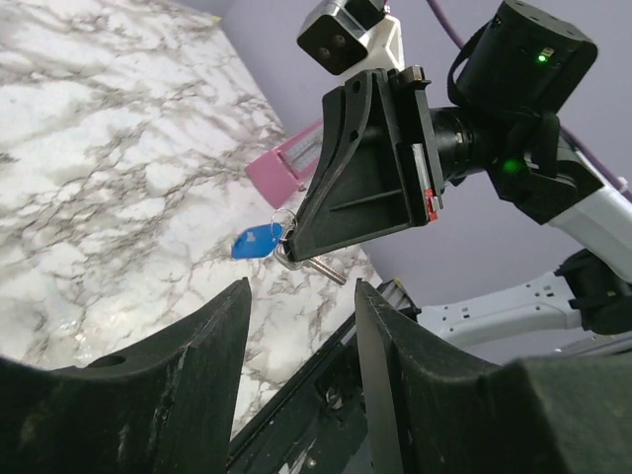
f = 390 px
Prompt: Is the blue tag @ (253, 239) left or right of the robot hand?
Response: Left for the blue tag @ (253, 239).

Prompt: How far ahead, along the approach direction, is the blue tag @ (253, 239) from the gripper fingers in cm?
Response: Approx. 5.0cm.

